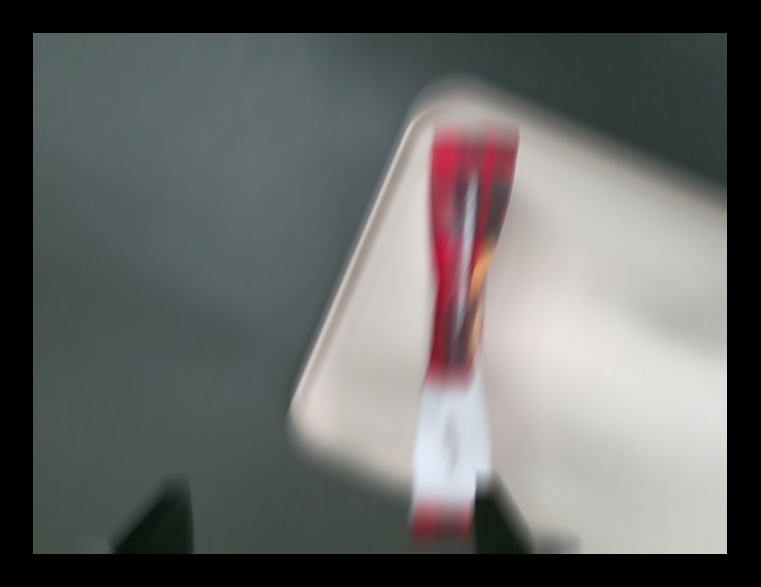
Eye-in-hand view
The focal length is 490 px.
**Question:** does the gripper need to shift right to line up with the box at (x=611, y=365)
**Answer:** Yes.

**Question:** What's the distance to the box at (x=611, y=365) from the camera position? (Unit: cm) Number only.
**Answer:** 33.9

